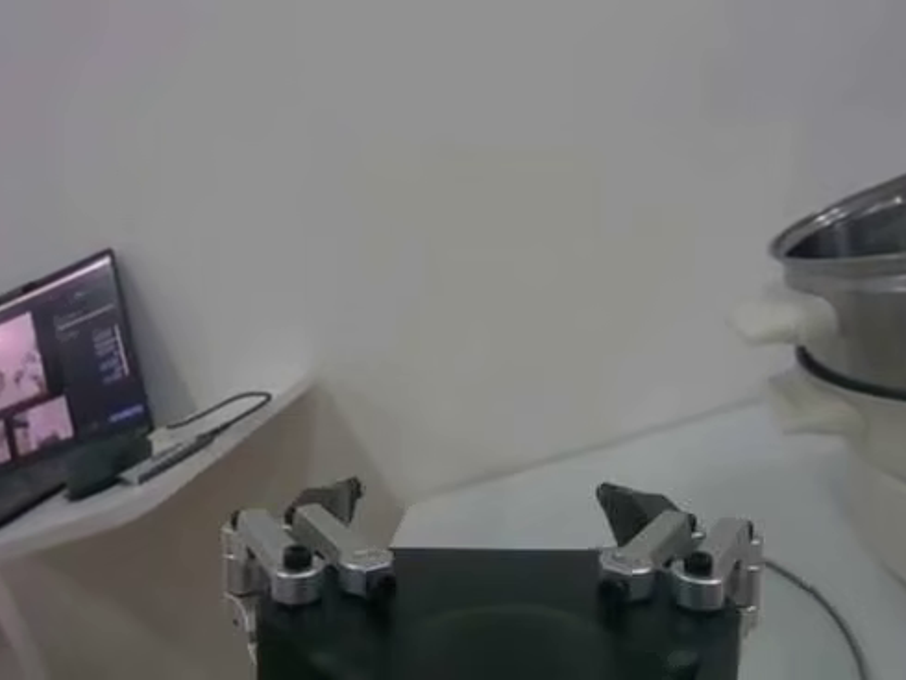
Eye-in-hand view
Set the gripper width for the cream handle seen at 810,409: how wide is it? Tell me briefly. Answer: I'd say 0.032 m.
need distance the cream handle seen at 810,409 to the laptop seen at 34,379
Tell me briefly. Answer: It's about 0.914 m.
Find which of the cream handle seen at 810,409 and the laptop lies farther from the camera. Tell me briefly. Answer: The farther one is the laptop.
